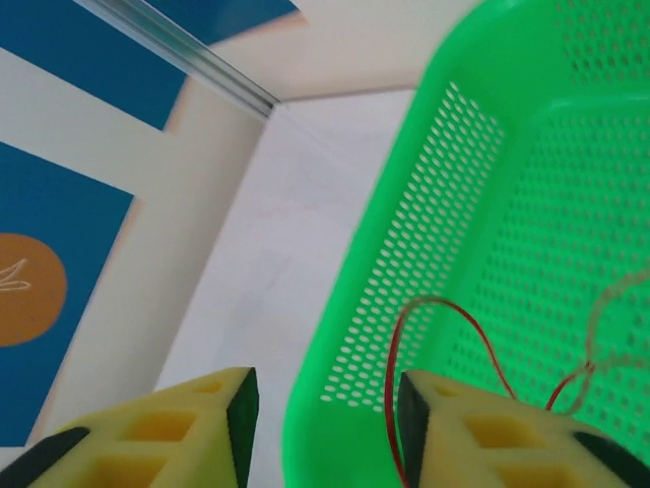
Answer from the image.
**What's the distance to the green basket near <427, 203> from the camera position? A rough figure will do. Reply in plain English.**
In this image, the depth of the green basket near <427, 203> is roughly 29 cm.

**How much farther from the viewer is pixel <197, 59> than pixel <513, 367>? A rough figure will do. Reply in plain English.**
The additional distance from the camera to pixel <197, 59>, beyond pixel <513, 367>, is 34 cm.

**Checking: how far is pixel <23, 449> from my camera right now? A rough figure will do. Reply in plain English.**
The z-distance from the camera to pixel <23, 449> is 59 cm.

